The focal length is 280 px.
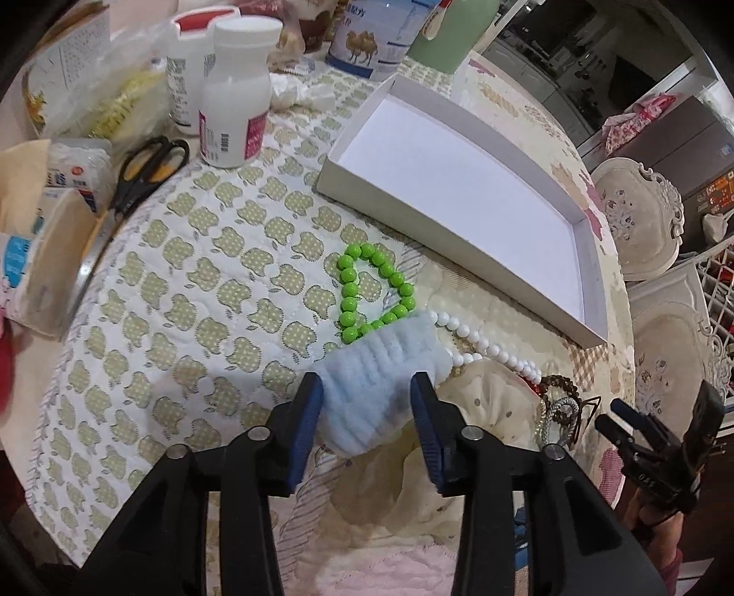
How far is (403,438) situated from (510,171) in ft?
1.118

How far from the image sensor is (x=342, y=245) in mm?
184

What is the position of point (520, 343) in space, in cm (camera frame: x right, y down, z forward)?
(13.4, 3.1, 21.9)

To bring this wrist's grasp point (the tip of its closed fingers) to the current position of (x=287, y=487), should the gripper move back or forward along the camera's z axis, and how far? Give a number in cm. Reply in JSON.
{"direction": "back", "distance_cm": 6.7}

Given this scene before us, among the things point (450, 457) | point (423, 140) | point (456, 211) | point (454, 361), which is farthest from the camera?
point (423, 140)

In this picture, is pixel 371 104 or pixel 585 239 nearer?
pixel 371 104

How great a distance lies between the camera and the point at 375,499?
142mm

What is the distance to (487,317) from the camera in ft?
0.697

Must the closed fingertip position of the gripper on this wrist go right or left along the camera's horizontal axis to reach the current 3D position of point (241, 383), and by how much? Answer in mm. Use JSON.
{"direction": "left", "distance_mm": 67}

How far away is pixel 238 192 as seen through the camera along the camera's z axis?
165mm

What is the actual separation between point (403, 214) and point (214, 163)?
141 millimetres

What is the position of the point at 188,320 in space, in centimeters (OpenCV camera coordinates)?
(-9.9, 0.7, 13.5)

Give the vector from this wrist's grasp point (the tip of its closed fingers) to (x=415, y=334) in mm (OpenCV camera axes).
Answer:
(25, -21, 16)

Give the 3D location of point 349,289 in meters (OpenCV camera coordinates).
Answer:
(-0.011, -0.011, 0.171)

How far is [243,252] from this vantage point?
0.517 feet

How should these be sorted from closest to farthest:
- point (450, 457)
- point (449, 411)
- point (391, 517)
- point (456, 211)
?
point (450, 457) → point (449, 411) → point (391, 517) → point (456, 211)

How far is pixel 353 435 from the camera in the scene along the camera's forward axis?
120 millimetres

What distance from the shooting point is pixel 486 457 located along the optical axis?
65mm

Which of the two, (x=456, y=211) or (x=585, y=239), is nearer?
(x=456, y=211)

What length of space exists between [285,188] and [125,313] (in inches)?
5.32

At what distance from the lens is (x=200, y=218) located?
0.487ft

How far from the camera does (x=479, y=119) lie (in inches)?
10.48

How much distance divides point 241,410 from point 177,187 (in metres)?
0.149

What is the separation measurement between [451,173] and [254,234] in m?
0.197

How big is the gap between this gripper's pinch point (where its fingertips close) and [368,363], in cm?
0.8

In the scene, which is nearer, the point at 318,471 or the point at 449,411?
the point at 449,411

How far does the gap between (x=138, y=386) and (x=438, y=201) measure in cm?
25.9
